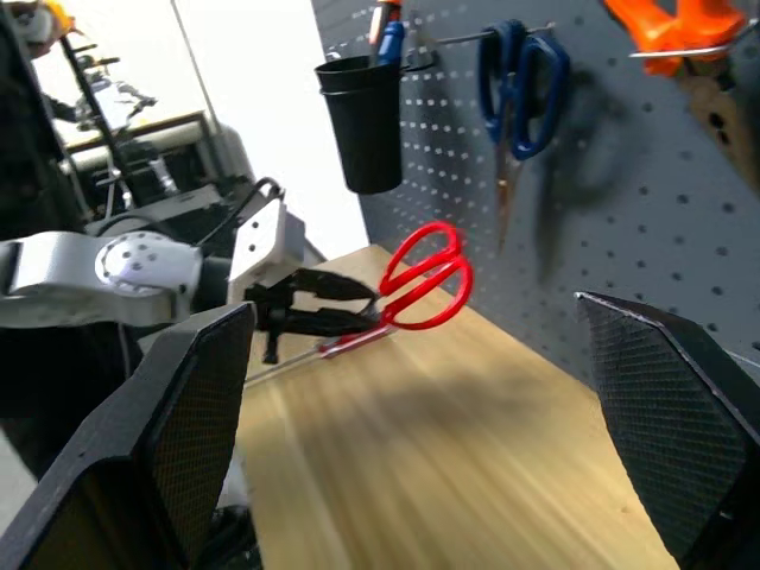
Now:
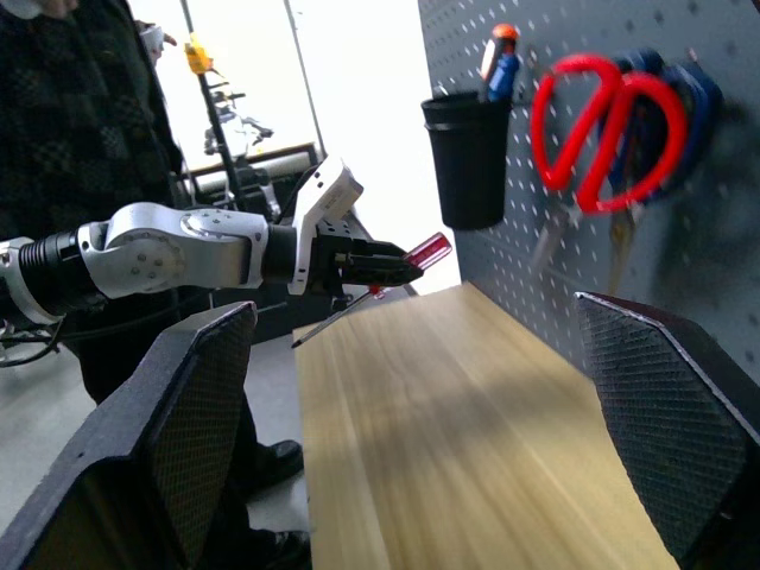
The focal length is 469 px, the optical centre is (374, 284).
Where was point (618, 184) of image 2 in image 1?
[499, 143]
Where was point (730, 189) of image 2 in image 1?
[587, 141]
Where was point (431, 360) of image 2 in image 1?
hidden
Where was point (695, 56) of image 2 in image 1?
[552, 26]
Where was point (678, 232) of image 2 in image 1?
[550, 182]
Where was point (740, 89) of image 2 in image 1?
[587, 56]
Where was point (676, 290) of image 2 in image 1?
[552, 233]
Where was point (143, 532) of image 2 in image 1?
on the gripper
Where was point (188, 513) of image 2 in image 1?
on the gripper
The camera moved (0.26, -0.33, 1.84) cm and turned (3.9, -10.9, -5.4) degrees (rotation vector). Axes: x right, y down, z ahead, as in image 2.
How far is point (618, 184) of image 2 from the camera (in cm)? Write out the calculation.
Same point in image 1: (499, 143)
Lens distortion: small
With the camera's turn undone = (499, 143) rotated by (-3.9, 10.9, 5.4) degrees = (610, 185)
Shift in x = 610 - 618 = -8 px, too small to triangulate
Estimated depth ≈ 29.3 cm
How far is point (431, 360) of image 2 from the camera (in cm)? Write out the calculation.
Same point in image 1: hidden, so can't triangulate
Estimated depth ≈ 58.5 cm
